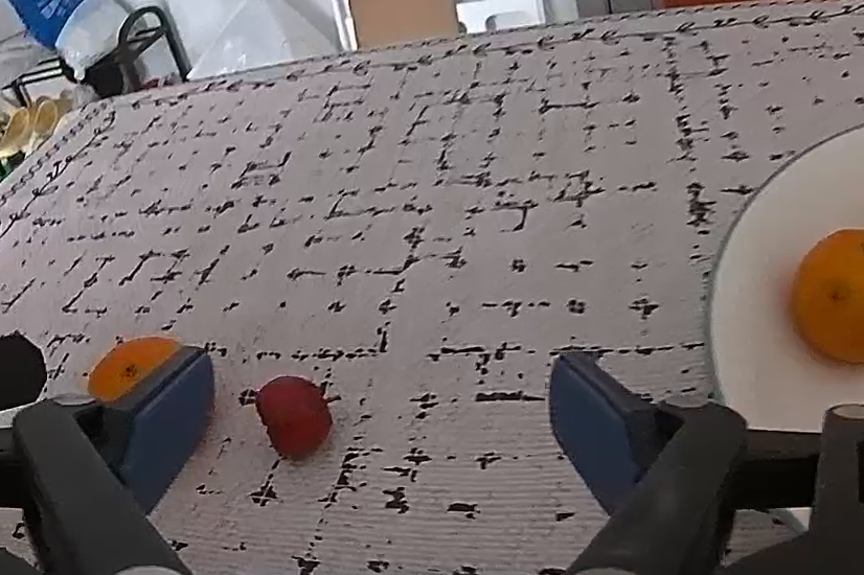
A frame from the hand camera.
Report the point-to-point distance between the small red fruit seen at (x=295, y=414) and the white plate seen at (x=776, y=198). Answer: Looks like 16.2 centimetres.
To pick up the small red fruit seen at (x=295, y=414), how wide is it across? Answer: Roughly 2.1 centimetres.
